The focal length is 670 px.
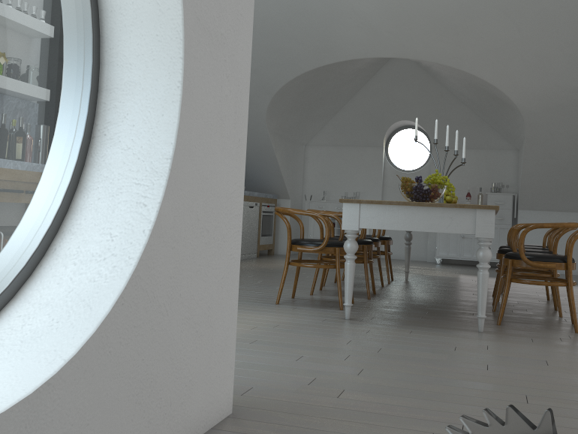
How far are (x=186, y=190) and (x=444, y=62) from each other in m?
6.70

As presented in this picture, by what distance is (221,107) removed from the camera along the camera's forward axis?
6.76ft

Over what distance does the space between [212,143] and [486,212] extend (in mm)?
2598

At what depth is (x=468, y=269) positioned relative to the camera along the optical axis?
31.9ft

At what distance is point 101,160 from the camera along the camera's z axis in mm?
1824

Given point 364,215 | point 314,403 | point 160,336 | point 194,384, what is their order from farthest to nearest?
point 364,215, point 314,403, point 194,384, point 160,336

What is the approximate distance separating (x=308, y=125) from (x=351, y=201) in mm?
6499

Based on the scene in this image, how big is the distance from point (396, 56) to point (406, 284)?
2.84m

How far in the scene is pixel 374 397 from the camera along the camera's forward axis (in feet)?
8.41

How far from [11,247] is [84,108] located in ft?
53.6

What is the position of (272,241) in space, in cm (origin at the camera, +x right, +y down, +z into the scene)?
(-26, 39, 1061)

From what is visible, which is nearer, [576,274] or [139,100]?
[139,100]

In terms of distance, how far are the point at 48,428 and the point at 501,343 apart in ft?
9.97

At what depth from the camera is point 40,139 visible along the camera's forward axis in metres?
34.4

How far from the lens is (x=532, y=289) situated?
281 inches

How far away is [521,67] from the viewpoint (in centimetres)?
774

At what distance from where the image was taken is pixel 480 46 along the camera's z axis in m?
7.64

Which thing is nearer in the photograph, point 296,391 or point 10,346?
point 10,346

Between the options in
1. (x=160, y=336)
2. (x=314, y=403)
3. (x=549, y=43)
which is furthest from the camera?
(x=549, y=43)

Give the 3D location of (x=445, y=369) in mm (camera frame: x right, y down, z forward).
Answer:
(728, 706, 3109)

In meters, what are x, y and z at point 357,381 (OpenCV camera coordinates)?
(0.29, 0.69, 2.79)

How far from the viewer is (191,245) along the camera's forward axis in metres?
1.91

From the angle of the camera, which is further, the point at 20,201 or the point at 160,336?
the point at 20,201
